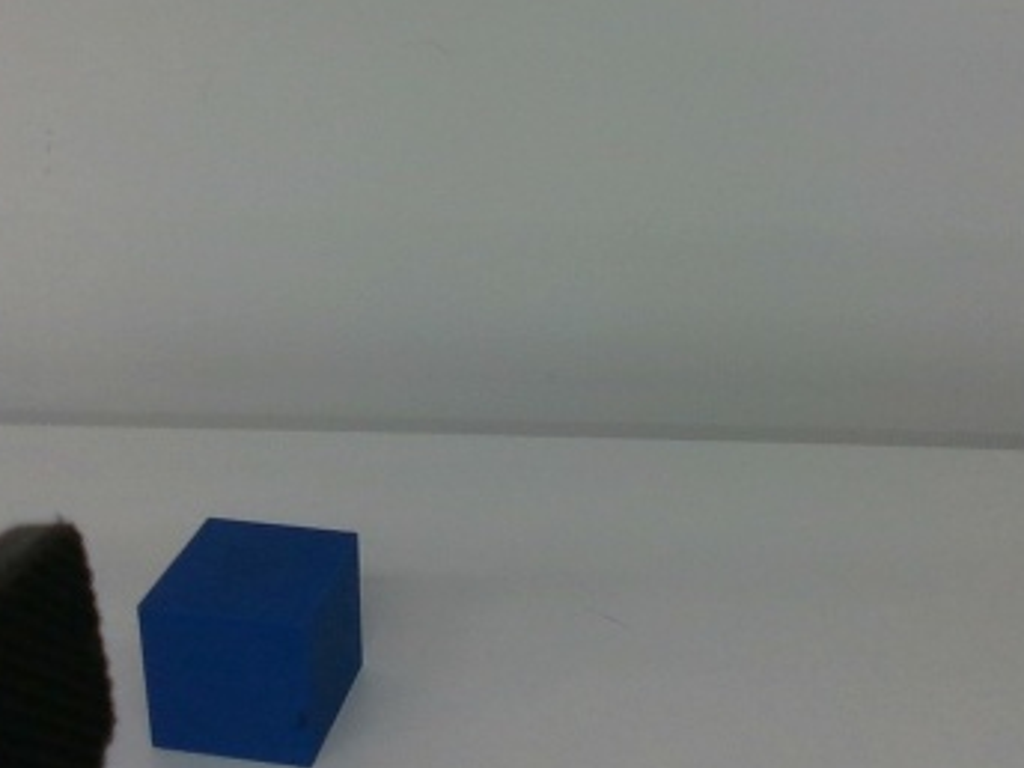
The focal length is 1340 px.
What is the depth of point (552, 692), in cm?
44.1
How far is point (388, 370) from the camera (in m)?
0.65
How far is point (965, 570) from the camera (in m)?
0.52
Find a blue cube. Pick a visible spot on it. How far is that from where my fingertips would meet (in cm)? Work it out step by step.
Where the fingertips would meet: at (637, 640), depth ≈ 11.9 cm
Blue cube: at (254, 602), depth ≈ 40.6 cm
Ahead = object depth − fingertip depth = 40.6 − 11.9 = 28.7 cm
Right of the fingertips ≈ -9.8 cm
Down from the fingertips ≈ 6.6 cm
Distance = √(ahead² + right² + down²) = √(28.7² + (-9.8)² + 6.6²) = 31.0 cm
